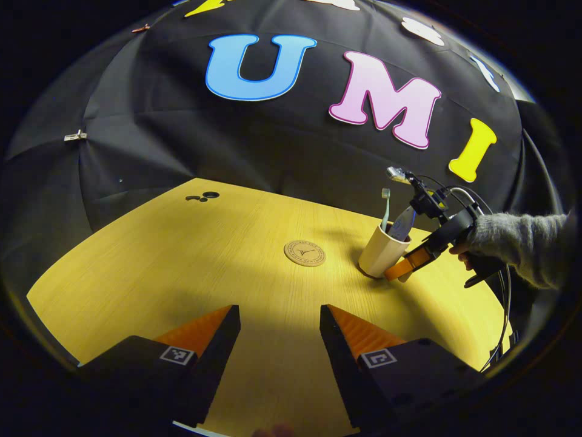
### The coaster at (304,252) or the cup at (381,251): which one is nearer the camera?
The cup.

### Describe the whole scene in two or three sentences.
A light wooden table stands in front of a black cloth backdrop decorated with large colourful letters. A round coaster lies on the table, and beside it a hand-held gripper is at a pale cup holding toothbrushes. Another gripper's black and orange fingers show at the bottom of the view.

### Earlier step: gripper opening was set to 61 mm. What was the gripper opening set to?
61 mm

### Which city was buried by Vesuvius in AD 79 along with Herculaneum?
Pompeii

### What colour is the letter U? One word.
Blue

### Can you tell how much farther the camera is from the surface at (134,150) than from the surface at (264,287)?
19.3 cm.

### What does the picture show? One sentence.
It shows a wooden table with a coaster and a cup of toothbrushes, with a person's gripper reaching in from the right and letters on a black backdrop behind.

